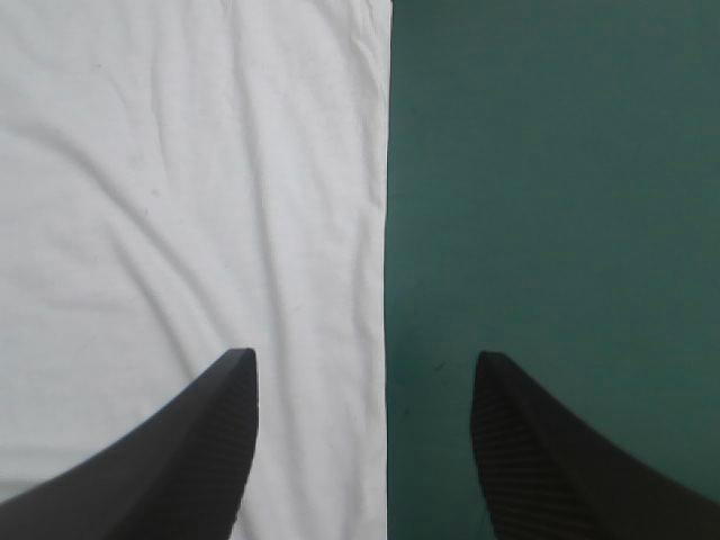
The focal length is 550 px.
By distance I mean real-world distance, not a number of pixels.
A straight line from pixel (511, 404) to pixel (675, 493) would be 2.9 cm long.
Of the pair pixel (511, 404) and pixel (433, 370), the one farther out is pixel (433, 370).
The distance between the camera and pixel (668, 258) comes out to 33.0 cm.
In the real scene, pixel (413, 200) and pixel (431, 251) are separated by 3.3 cm, point to point.
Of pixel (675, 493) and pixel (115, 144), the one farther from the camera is pixel (115, 144).
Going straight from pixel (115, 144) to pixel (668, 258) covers 34.1 cm.
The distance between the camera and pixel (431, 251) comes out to 33.5 cm.
